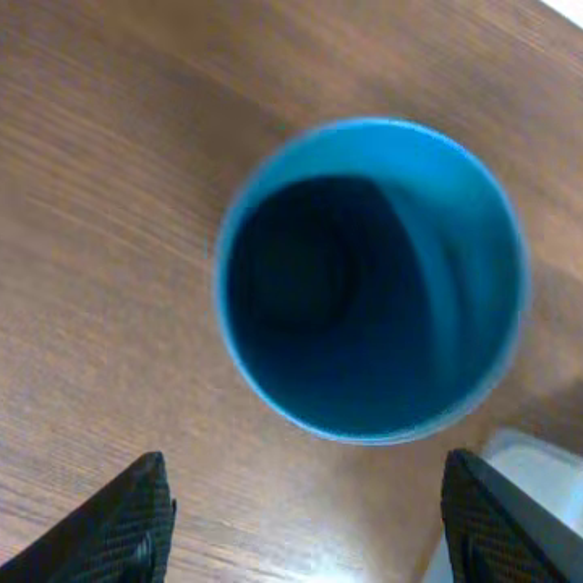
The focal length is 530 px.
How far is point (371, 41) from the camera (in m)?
0.31
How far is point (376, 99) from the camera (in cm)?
31.6
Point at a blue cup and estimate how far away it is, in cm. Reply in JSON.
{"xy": [373, 276], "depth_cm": 28.2}
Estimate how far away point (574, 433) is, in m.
0.35
